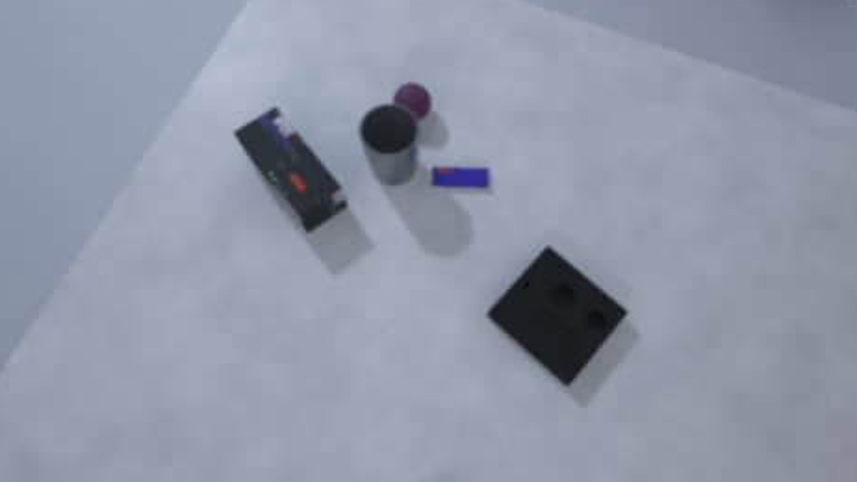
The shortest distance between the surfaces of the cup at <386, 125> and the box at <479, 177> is 1.6 centimeters.
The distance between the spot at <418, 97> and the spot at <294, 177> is 15.8 centimeters.
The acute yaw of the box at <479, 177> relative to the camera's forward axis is 87°.
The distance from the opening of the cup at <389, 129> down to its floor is 7.0 centimeters.
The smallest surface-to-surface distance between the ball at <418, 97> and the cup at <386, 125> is 2.2 centimeters.
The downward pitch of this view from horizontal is 70°.
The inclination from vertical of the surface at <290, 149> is 90°.
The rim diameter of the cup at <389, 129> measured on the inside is 5.5 centimeters.
